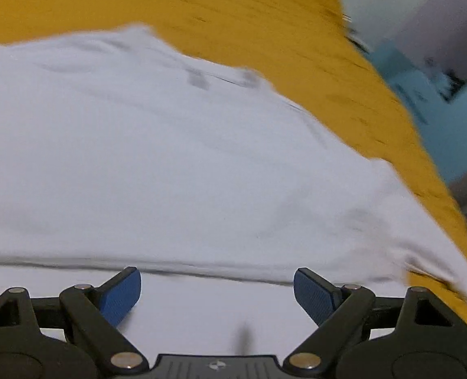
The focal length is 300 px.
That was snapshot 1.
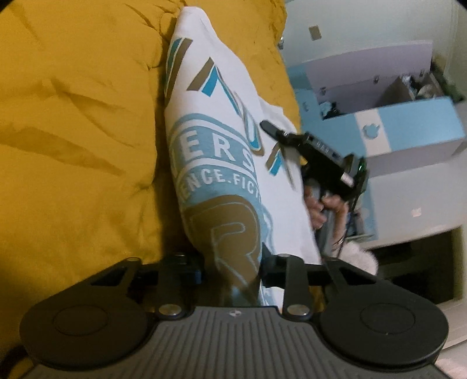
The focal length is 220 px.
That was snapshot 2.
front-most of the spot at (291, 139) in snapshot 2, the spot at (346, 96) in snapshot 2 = the spot at (291, 139) in snapshot 2
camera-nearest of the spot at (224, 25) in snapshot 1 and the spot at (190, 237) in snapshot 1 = the spot at (190, 237) in snapshot 1
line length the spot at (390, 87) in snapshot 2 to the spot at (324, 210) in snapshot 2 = 2.126 metres
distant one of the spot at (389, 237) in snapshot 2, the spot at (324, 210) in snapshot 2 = the spot at (389, 237) in snapshot 2
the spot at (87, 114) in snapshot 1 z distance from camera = 0.214 metres
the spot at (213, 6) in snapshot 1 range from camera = 0.555 metres
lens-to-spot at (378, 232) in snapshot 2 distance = 1.822 metres
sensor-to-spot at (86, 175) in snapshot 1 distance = 0.182 metres
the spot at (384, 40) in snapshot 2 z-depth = 1.470 metres
